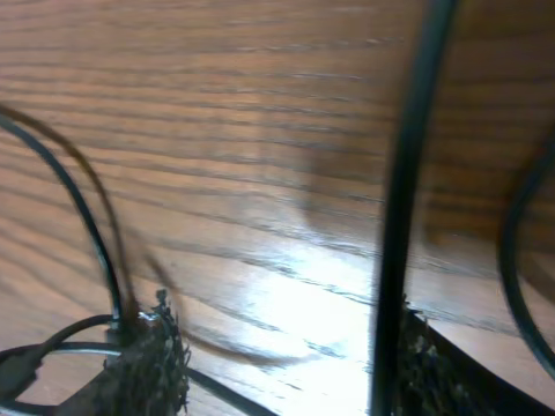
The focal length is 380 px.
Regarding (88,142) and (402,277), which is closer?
(402,277)

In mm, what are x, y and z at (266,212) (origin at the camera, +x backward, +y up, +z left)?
(-137, -1, 4)

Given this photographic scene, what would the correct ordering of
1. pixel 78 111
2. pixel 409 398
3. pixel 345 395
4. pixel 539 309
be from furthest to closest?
pixel 78 111 → pixel 345 395 → pixel 539 309 → pixel 409 398

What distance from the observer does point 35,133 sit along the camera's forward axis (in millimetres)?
177

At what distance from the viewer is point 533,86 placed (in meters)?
0.099

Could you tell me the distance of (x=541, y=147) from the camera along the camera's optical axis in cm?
10.1

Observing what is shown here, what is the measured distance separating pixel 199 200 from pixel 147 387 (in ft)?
0.267

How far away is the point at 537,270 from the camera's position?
0.349 feet

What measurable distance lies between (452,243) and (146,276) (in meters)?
0.125

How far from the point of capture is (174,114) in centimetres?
14.4

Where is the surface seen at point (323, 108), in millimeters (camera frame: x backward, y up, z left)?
(-121, 32, -15)

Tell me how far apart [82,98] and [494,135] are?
0.158 metres

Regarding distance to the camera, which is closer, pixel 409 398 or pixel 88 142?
pixel 409 398

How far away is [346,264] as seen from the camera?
0.128 meters

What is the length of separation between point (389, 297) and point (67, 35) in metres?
0.167

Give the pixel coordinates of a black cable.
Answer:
(404, 173)

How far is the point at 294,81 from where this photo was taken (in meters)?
0.123

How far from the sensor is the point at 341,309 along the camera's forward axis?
0.132m
